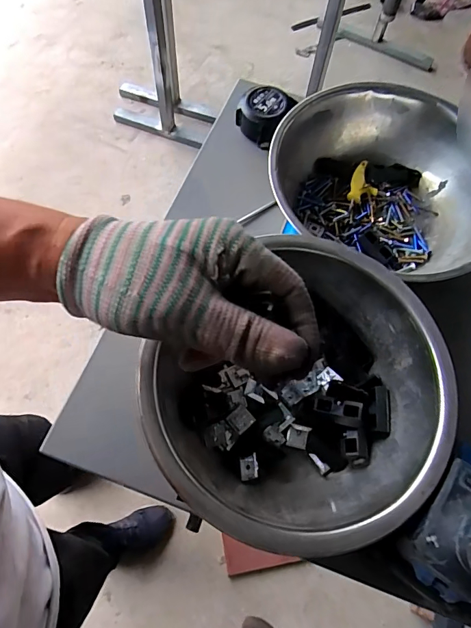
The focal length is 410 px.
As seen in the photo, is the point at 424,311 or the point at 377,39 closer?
the point at 424,311

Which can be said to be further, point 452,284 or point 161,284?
point 452,284

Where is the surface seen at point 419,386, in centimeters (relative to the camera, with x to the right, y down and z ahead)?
(15.1, 5.9, 33.3)

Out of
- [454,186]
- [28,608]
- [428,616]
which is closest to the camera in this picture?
[28,608]

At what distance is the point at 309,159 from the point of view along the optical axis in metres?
0.468

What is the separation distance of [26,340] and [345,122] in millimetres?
1275

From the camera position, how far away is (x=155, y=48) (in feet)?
4.679

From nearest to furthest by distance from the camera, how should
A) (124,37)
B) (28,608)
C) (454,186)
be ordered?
(28,608) < (454,186) < (124,37)

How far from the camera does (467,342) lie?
0.438 m

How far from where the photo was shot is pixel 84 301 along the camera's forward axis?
0.211 meters

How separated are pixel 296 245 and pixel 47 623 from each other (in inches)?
18.13

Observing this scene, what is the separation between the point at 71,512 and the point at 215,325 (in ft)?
3.899

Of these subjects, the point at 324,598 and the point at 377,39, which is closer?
the point at 324,598

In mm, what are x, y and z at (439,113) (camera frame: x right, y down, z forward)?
(219, -216, 436)

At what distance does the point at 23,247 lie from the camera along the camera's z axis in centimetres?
20.7

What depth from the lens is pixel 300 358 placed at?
206 millimetres

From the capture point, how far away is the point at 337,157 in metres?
0.477

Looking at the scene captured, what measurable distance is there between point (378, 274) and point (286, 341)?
0.560 feet

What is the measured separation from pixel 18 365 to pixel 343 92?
125.7 centimetres

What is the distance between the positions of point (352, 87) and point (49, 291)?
39.4 centimetres

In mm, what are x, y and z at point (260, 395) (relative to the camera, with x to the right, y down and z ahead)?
(23, 73, 366)

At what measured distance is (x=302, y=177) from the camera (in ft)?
1.533

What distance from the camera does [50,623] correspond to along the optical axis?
428mm
